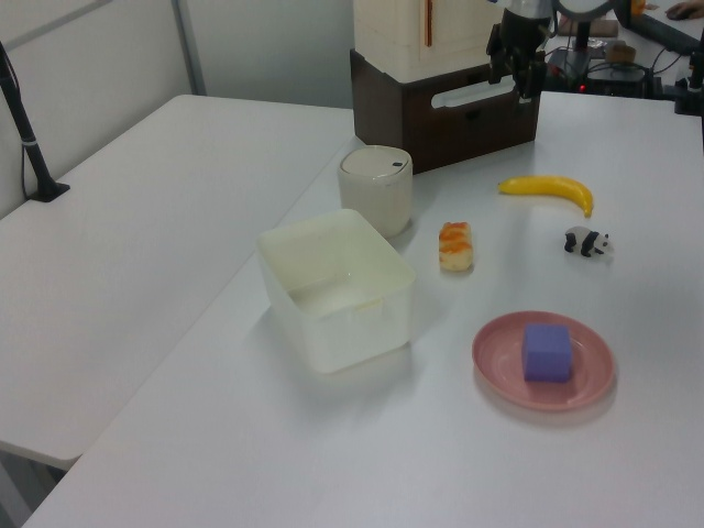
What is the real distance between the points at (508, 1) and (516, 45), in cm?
7.3
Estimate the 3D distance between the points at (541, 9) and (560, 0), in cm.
12.1
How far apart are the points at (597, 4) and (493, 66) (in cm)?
31.0
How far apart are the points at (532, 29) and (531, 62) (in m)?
0.053
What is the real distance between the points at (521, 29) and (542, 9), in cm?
4.4
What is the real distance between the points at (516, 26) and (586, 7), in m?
0.174
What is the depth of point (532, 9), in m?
1.018
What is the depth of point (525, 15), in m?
1.029
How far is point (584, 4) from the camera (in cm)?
88.9
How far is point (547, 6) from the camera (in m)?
1.017
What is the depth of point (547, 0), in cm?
100.9
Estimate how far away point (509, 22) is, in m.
1.058
